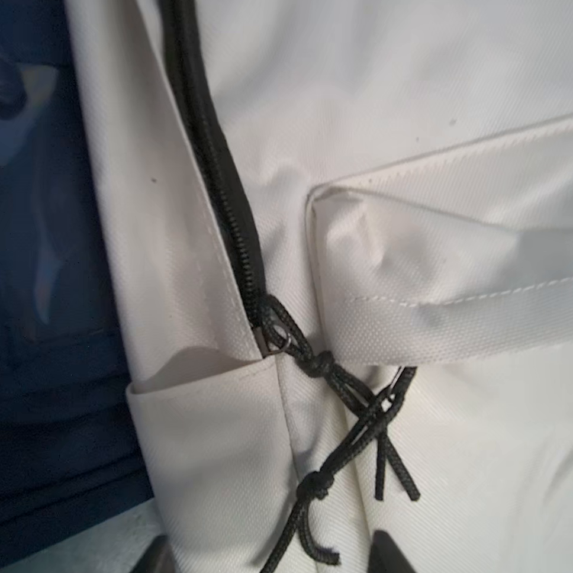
Give me the fingertip distance to the zipper slider near 273,341. Tell me briefly. Close to 0.048m.
